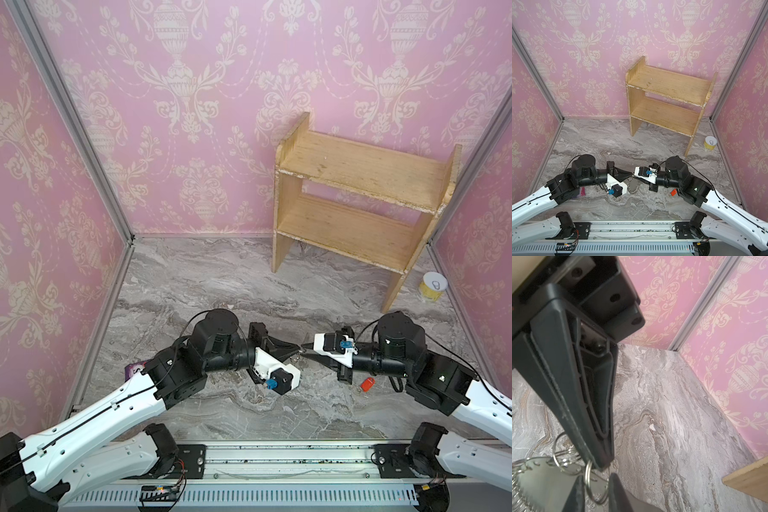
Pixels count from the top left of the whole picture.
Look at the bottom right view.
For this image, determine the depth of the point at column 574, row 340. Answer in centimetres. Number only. 8.4
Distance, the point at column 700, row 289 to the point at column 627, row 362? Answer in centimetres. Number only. 42.4
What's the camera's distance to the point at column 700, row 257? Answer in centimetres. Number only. 70.0
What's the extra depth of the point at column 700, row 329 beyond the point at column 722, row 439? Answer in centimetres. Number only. 25.2
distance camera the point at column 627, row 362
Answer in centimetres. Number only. 66.9
